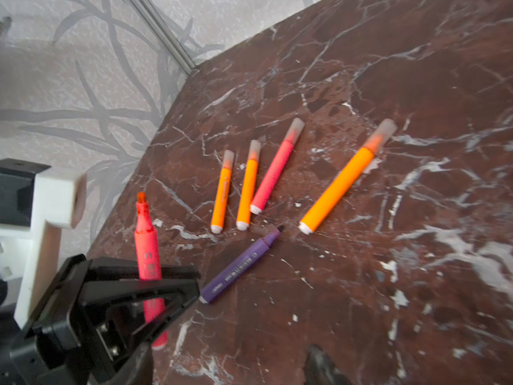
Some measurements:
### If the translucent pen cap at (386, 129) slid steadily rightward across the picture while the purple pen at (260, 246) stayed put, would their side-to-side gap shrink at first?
no

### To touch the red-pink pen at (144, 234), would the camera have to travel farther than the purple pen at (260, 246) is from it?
no

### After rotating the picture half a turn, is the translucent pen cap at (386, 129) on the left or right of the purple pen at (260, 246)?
left

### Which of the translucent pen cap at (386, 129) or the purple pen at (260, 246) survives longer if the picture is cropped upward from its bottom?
the translucent pen cap

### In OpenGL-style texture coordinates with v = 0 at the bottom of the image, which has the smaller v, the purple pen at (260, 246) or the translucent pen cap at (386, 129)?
the purple pen

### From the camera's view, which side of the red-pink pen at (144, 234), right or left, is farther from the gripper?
left

